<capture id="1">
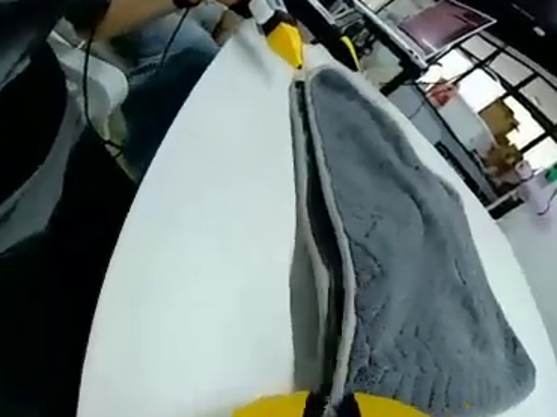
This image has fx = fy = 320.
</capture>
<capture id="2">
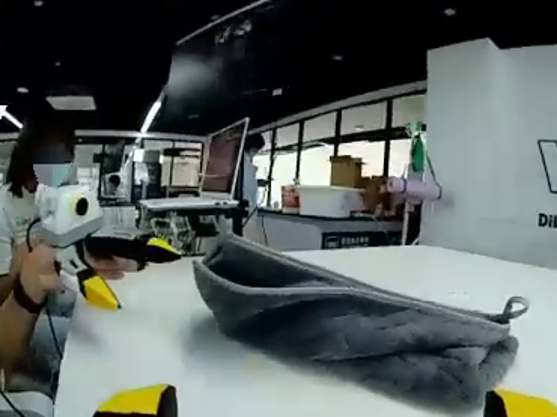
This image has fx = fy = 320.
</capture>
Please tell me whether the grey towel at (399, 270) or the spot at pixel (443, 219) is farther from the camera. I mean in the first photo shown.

the spot at pixel (443, 219)

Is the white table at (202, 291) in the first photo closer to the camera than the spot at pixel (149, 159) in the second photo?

yep

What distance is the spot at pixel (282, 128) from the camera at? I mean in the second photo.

598.0 centimeters

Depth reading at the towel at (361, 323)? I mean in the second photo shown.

26.4 centimeters

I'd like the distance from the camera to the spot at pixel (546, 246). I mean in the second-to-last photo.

208.0 centimeters

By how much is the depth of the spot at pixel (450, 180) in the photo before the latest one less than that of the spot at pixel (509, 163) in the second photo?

161.2 centimeters

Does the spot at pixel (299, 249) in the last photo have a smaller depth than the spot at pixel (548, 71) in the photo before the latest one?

yep

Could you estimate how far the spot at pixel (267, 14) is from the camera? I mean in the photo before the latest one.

27.7 centimeters

